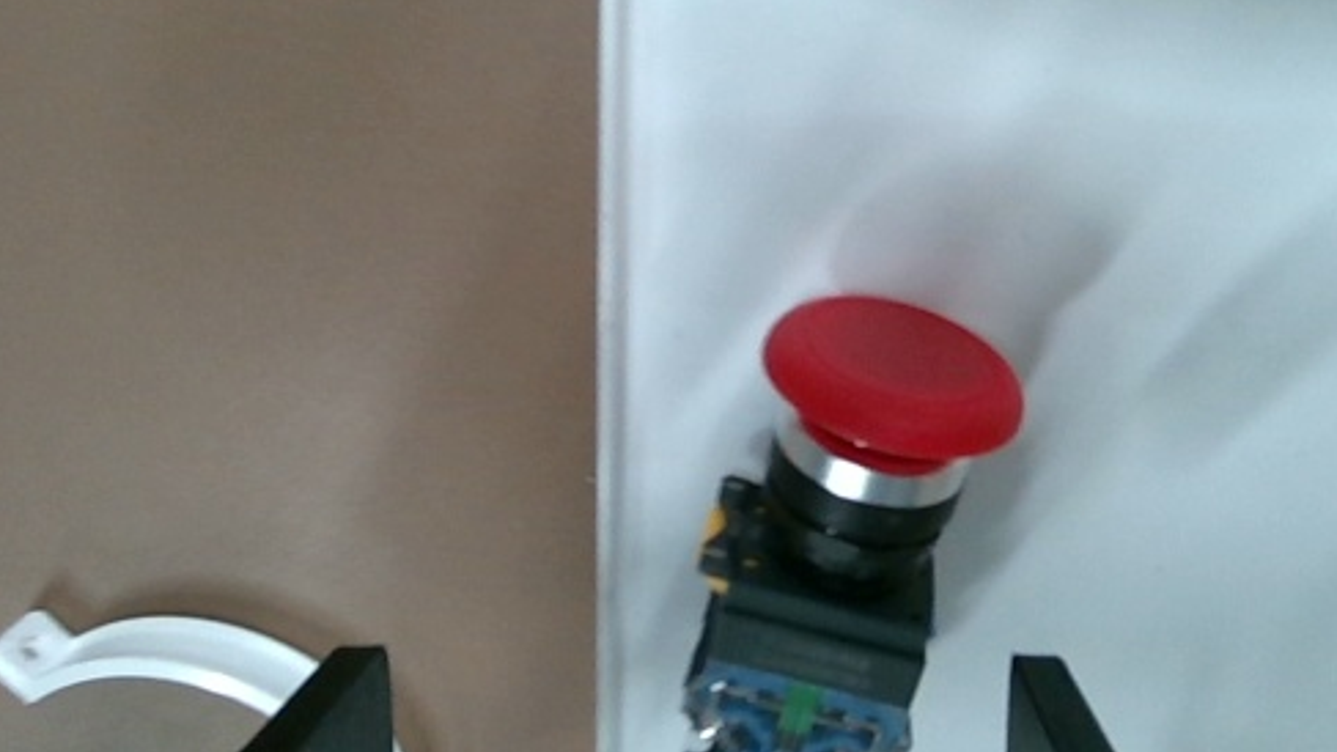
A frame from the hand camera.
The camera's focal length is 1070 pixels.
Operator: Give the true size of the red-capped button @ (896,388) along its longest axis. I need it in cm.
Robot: It measures roughly 3.8 centimetres.
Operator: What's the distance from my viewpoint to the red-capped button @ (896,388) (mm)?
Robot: About 152 millimetres.
